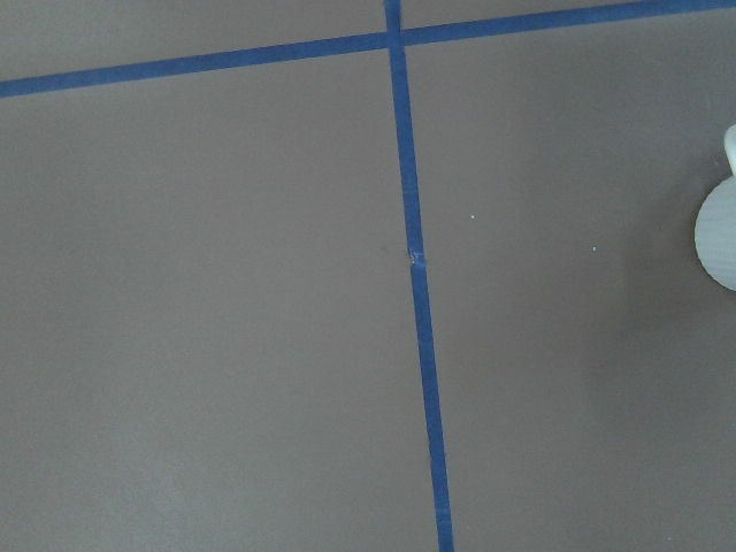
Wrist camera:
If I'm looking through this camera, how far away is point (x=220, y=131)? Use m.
Somewhere near 0.334 meters.

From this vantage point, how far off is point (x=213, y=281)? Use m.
The camera is 0.342 meters from point (x=213, y=281).

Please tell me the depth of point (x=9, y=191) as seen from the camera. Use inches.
Roughly 13.4 inches.

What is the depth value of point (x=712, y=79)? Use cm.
I'd estimate 32.7 centimeters.

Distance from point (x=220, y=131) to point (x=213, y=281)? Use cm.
Around 9.4 centimeters.

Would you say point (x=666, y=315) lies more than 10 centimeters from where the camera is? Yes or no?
yes

